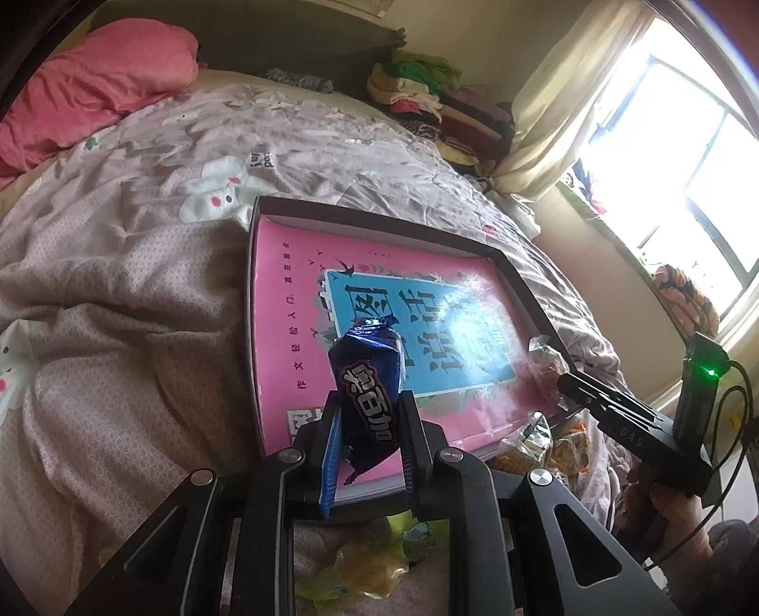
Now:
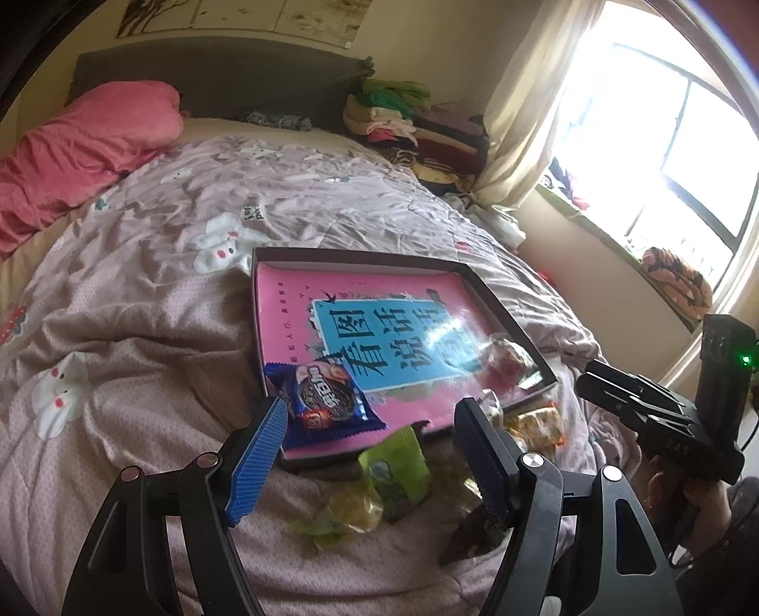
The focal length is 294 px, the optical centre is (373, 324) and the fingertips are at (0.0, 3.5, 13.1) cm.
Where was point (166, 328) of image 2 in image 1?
[125, 293]
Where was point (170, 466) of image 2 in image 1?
[121, 494]
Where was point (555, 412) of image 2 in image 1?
[586, 435]
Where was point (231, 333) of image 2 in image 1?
[212, 306]
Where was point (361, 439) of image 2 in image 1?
[386, 469]
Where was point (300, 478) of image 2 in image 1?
[298, 529]
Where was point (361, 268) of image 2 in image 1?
[385, 238]
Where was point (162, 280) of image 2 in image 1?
[137, 228]
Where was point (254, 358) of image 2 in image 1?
[242, 342]
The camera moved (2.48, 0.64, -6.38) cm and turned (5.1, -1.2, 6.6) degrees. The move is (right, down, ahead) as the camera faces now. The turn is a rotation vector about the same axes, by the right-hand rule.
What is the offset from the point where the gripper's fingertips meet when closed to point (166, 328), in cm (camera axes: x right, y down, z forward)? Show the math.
Match in image 1: (125, 293)
Lens distortion: too large to triangulate
Estimated depth ≈ 18.5 cm
Right of the camera ≈ -15.9 cm
Down from the camera ≈ 0.3 cm
Offset = (right, down, depth) - fingertips = (-15.9, 0.3, 18.5) - (0.0, 3.5, 13.1) = (-15.9, -3.2, 5.4) cm
Is that point where the fingertips would close? no
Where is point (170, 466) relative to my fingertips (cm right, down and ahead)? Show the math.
Match in image 1: (121, 494)
Lens distortion: too large to triangulate
Estimated depth ≈ 13.1 cm
Right of the camera ≈ -12.3 cm
Down from the camera ≈ 8.6 cm
Offset = (right, down, depth) - fingertips = (-12.3, 8.6, 13.1) - (0.0, 3.5, 13.1) = (-12.3, 5.1, 0.0) cm
Is that point where the fingertips would close? no
